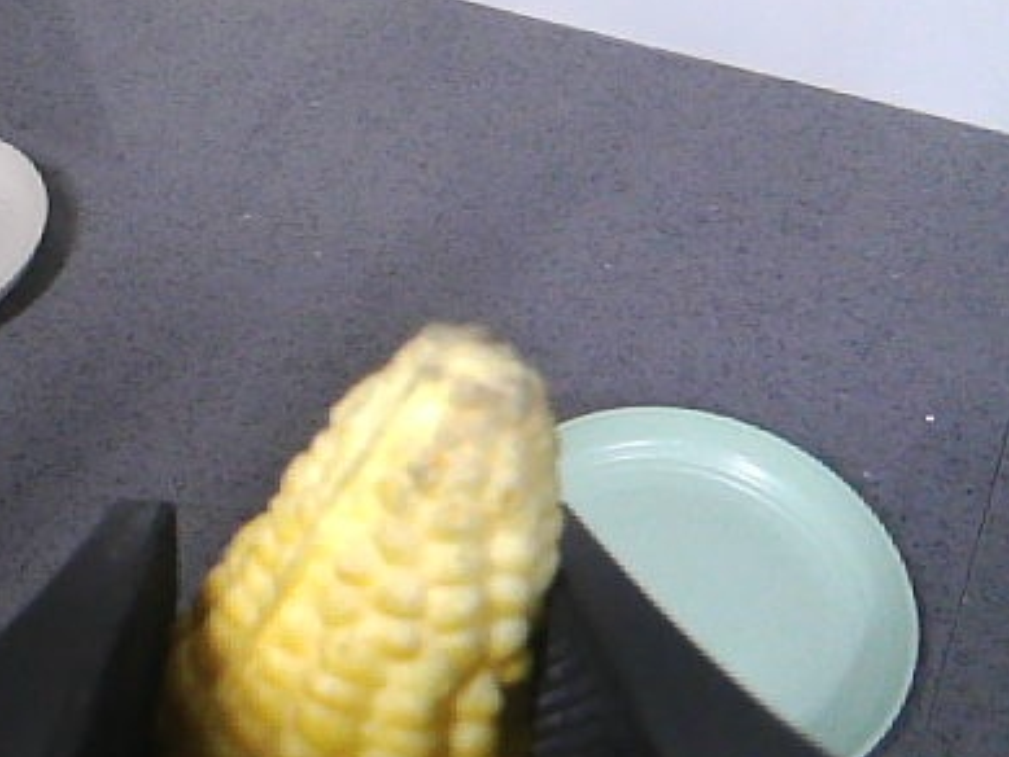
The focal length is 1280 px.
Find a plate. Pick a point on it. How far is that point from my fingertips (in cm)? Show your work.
Where the fingertips would meet: pixel (345, 594), depth ≈ 12.0 cm
Plate: pixel (745, 537), depth ≈ 59.9 cm
Ahead = object depth - fingertip depth = 59.9 - 12.0 = 47.9 cm
Right of the fingertips ≈ 18.5 cm
Down from the fingertips ≈ 9.3 cm
Distance = √(ahead² + right² + down²) = √(47.9² + 18.5² + 9.3²) = 52.2 cm
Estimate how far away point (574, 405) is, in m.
0.666
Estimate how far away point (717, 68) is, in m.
0.860
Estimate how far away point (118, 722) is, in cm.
8.9
